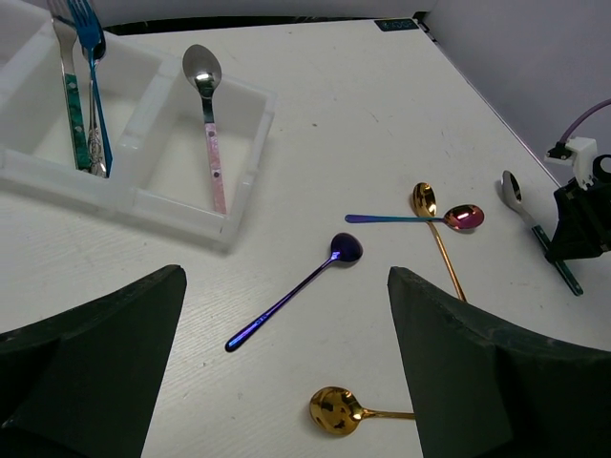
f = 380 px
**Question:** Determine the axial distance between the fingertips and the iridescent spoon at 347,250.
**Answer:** Something like 18.5 centimetres.

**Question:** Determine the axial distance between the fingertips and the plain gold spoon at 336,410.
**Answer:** Something like 1.0 centimetres.

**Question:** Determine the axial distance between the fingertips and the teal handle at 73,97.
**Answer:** Something like 26.3 centimetres.

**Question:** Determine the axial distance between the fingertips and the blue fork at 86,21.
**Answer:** Something like 32.6 centimetres.

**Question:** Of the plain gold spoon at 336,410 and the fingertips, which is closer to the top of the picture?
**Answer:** The fingertips are closer to the top edge than the plain gold spoon at 336,410.

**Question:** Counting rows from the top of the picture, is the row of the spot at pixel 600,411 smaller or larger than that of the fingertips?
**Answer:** The row number is larger for the spot at pixel 600,411.

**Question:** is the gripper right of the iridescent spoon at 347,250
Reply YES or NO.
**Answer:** NO

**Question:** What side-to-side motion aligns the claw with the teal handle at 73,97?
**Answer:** From here, 22.7 centimetres left.

